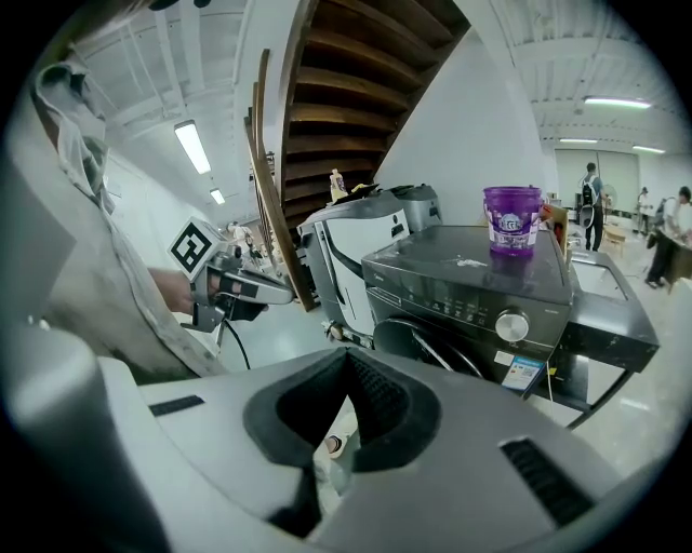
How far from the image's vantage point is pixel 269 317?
2212 millimetres

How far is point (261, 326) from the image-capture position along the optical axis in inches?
79.70

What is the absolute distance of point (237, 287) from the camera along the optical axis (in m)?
0.201

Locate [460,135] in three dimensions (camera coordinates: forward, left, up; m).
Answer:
(1.063, -1.036, 1.248)

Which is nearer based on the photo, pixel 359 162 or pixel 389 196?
pixel 389 196

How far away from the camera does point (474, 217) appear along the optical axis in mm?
1282

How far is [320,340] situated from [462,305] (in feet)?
4.919

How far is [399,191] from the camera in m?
1.366

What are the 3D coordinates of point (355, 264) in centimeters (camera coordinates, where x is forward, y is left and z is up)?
(93.3, -4.2, 3.6)

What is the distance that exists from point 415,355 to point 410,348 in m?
0.030

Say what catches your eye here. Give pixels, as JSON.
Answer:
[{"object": "plain white wall", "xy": [476, 118]}, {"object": "staircase", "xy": [347, 77]}]

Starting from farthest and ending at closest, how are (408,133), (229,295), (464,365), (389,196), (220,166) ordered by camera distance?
(220,166) > (408,133) > (389,196) > (464,365) > (229,295)

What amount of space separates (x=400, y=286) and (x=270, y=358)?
1.609m

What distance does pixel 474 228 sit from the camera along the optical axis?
663 mm

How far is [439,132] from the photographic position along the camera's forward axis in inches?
46.64

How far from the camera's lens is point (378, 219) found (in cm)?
84.9

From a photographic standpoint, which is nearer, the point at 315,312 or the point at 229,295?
the point at 229,295

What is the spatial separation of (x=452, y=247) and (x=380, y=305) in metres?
0.337
